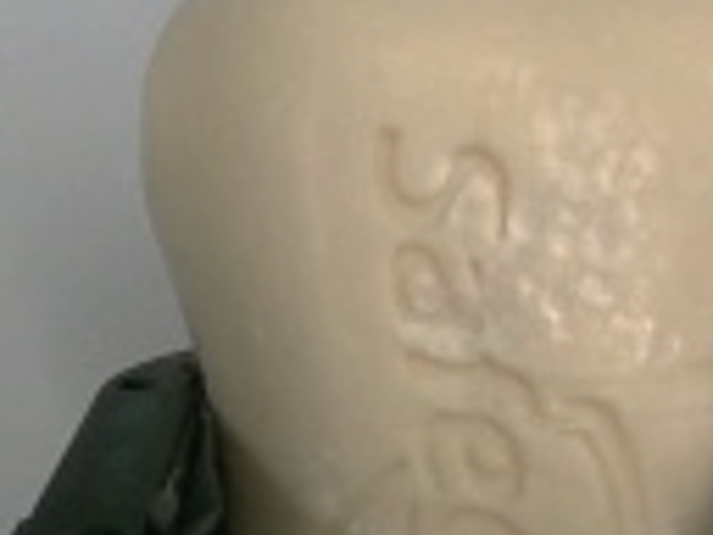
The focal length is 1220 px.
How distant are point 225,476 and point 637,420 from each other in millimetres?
29

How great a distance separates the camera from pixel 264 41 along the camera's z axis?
82mm

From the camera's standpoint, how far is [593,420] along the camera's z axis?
0.259ft

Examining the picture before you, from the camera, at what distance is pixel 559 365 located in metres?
0.079

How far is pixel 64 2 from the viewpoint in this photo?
180mm

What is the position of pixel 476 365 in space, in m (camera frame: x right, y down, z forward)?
(0.008, 0.006, 0.079)

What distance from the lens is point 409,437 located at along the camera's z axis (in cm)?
7.9

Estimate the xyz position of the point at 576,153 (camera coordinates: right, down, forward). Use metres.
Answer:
(0.014, -0.007, 0.080)

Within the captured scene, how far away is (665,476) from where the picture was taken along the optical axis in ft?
0.264

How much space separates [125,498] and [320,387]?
0.57 inches

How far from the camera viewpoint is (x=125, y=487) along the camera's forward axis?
3.08 inches

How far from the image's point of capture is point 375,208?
0.260 ft

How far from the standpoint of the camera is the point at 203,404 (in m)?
0.094

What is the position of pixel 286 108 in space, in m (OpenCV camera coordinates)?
(-0.004, -0.010, 0.080)

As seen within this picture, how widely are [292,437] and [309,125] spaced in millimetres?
21
